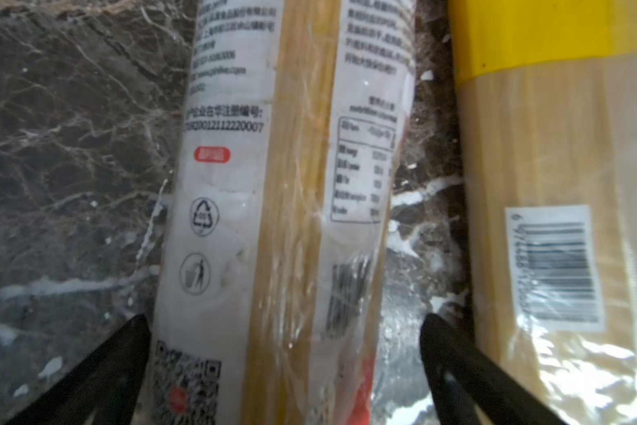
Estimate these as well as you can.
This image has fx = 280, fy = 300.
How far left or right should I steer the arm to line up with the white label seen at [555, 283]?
Right by 88 mm.
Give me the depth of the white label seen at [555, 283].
About 88 mm.
